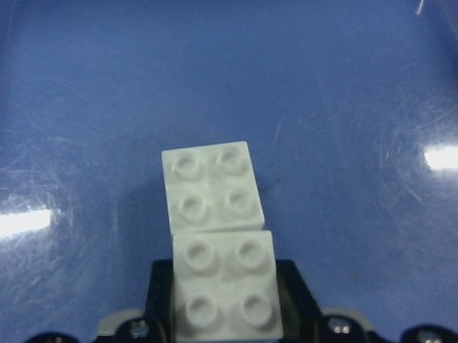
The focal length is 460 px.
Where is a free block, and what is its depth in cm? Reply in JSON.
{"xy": [211, 188], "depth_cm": 15.9}
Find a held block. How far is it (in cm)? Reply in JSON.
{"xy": [226, 293], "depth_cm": 14.0}
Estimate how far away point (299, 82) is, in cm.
21.0
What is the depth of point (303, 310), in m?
0.123
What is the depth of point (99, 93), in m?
0.206
